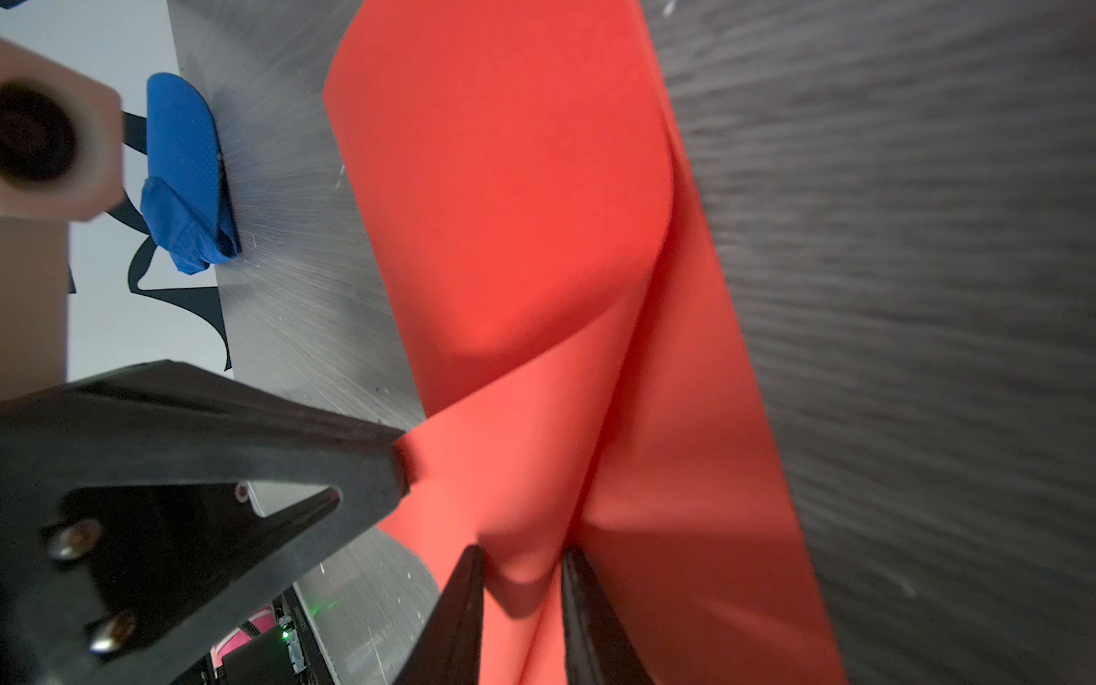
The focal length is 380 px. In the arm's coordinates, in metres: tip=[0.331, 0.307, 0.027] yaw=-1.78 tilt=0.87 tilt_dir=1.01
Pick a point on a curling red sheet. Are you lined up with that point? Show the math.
Curling red sheet: pixel (591, 436)
Going straight down, the gripper lands at: (521, 565)
Error right in the picture: about 0.018 m
Error up in the picture: about 0.036 m
Picture right, in the arm's axes = (cos(yaw), sin(yaw)) = (cos(-1.78), sin(-1.78)) = (-0.208, -0.978)
Picture up, in the arm's axes = (-sin(yaw), cos(yaw)) = (0.978, -0.208)
Move = error right * picture right + error up * picture up = 0.018 * (-0.208, -0.978) + 0.036 * (0.978, -0.208) = (0.031, -0.025) m
New position = tip + move = (0.331, 0.307) + (0.031, -0.025) = (0.362, 0.282) m
Length of the move = sqrt(0.031^2 + (-0.025)^2) = 0.040 m
Lined up (within 0.02 m)? 0.040 >= 0.02, so no
